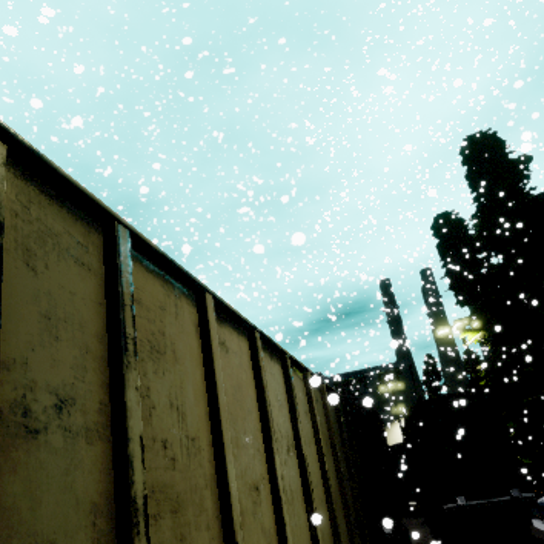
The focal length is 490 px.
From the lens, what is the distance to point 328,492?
6.02 meters

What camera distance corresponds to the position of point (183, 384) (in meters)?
2.97

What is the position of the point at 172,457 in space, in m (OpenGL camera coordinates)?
(-0.54, -1.02, -2.59)

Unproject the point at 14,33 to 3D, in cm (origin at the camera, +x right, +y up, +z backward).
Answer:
(-223, 204, -430)

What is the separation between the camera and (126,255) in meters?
2.55

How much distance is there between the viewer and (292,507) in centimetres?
452

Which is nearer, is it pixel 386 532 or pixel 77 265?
pixel 77 265

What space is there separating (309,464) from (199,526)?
322cm

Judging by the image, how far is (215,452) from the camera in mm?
3116

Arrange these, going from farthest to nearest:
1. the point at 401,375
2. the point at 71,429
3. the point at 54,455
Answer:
1. the point at 401,375
2. the point at 71,429
3. the point at 54,455

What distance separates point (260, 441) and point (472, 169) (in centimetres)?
2308

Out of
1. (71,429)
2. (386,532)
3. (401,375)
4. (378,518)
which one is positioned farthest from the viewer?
(401,375)

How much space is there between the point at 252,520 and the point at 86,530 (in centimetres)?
195

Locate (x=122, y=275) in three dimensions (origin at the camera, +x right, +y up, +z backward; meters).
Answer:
(-0.76, -0.03, -2.45)

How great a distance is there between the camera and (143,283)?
2828mm

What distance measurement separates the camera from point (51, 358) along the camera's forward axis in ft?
6.17

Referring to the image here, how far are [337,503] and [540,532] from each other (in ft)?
52.4

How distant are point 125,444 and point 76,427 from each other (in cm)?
26

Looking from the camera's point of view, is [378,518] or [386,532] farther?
[386,532]

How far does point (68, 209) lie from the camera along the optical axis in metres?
2.29

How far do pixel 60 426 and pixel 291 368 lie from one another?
441 cm

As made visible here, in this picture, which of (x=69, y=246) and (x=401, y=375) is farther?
(x=401, y=375)

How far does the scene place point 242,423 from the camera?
3.80m
